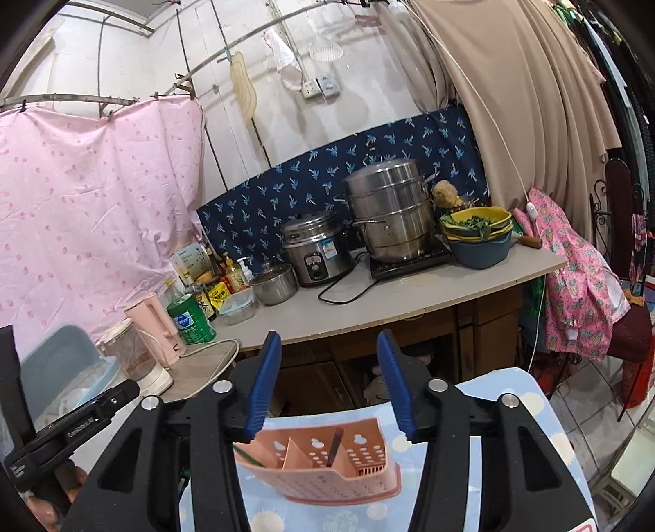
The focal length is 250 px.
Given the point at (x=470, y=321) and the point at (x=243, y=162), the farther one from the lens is the point at (x=243, y=162).
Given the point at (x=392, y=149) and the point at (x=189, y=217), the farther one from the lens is the point at (x=189, y=217).
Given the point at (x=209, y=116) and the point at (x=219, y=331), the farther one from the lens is the point at (x=209, y=116).
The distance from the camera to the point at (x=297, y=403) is 99.6 cm.
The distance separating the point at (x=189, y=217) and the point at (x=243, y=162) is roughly 41.1 cm.
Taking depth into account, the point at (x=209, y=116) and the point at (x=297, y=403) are 156.4 cm apart.
